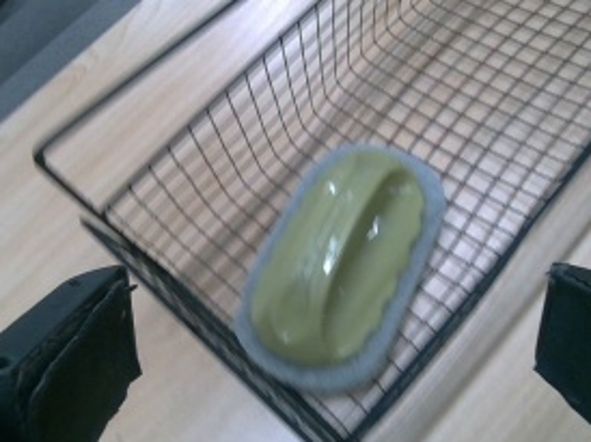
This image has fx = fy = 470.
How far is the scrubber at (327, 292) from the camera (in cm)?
23.5
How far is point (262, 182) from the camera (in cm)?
29.4
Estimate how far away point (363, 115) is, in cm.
29.8
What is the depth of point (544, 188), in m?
0.252
